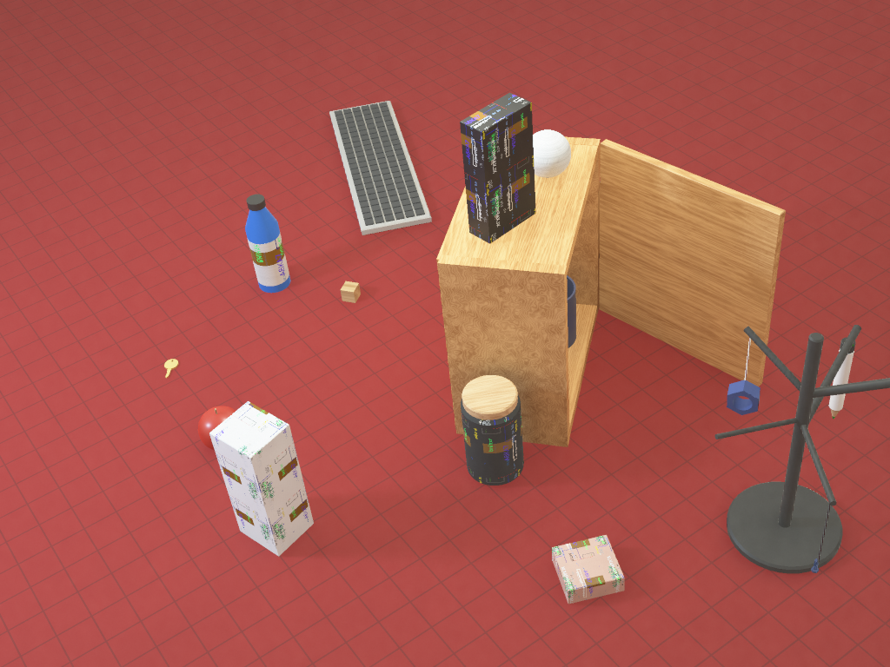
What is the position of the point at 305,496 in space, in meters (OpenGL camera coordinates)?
(-0.191, -0.223, -1.600)

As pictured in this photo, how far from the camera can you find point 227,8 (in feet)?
9.451

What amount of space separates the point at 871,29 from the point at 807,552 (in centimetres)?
146.5

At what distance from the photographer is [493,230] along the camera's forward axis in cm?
154.4

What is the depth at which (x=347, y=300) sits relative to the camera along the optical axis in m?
1.998

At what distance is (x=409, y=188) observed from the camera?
2208mm

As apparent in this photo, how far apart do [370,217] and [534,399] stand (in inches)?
24.93

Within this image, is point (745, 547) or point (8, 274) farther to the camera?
point (8, 274)

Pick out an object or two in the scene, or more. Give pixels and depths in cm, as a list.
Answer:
- cube (350,292): 198.1 cm

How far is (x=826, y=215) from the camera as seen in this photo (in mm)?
2066

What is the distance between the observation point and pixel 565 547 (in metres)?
1.539

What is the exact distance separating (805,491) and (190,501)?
86.5cm

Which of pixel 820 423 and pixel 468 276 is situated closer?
pixel 468 276

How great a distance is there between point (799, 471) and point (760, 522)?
11.7 centimetres

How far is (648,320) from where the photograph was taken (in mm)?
1853

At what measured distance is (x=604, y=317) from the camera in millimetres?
1915

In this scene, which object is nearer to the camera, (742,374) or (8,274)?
(742,374)

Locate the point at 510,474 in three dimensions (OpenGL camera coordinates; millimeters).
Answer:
(93, -199, -1652)
